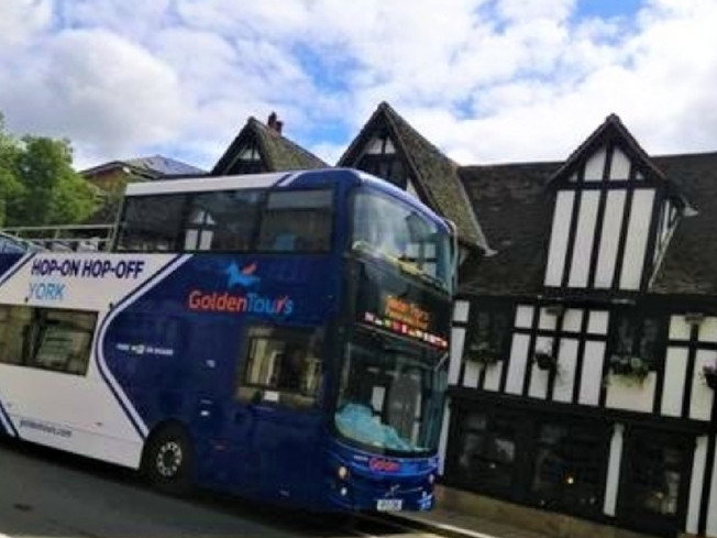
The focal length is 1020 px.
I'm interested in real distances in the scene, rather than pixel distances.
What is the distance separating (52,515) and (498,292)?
1165 cm

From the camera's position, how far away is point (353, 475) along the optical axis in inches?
484

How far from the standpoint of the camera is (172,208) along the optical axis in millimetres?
15121

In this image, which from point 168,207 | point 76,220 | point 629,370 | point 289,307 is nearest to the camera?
point 289,307

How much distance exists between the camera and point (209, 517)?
12489mm

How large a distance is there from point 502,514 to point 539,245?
224 inches

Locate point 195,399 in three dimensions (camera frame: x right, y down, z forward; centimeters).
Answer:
(-224, 180, 1399)

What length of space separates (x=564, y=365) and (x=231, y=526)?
9.02 metres

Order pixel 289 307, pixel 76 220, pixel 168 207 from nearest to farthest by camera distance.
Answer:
pixel 289 307
pixel 168 207
pixel 76 220

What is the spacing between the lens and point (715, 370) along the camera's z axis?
1723 centimetres

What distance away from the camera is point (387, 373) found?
1294cm

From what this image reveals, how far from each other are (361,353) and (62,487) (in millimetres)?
4455

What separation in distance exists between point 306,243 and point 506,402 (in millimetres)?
8176

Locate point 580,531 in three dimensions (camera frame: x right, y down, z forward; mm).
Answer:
(3958, 4695, 18192)

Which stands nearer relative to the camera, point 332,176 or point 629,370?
point 332,176

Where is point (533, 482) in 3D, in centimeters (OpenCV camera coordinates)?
(331, 402, 1921)

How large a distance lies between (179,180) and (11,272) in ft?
15.9

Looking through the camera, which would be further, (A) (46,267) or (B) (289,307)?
(A) (46,267)

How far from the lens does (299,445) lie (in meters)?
12.5

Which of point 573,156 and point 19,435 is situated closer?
point 19,435

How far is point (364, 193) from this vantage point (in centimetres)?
1290

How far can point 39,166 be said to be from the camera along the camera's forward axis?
1764 inches

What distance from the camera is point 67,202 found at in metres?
45.2
